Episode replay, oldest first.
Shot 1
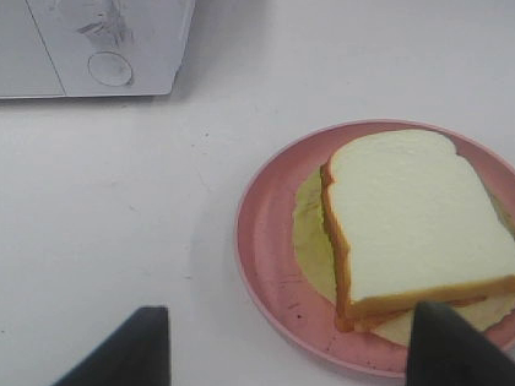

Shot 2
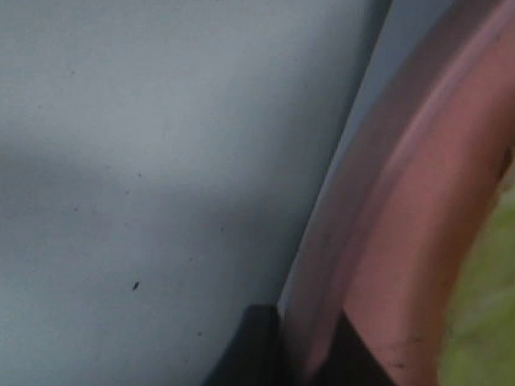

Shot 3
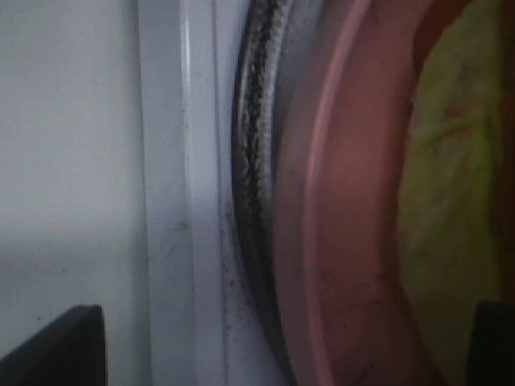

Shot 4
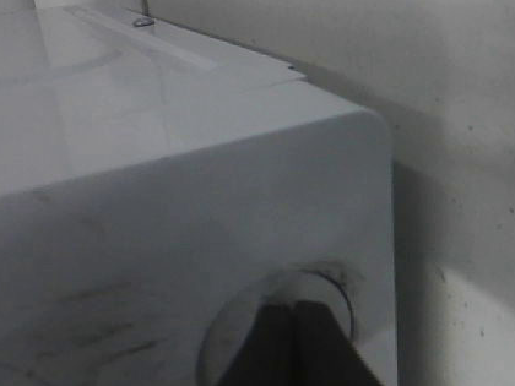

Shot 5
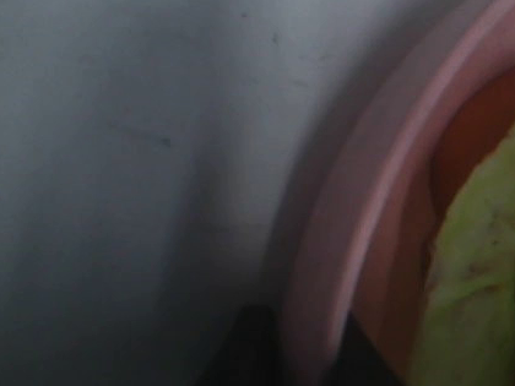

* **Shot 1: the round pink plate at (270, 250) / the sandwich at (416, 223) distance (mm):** 107
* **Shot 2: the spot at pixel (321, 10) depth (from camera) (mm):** 206
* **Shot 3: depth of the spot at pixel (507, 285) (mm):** 168
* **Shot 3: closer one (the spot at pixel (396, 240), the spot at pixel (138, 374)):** spot at pixel (396, 240)
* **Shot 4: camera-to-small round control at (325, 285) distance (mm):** 124
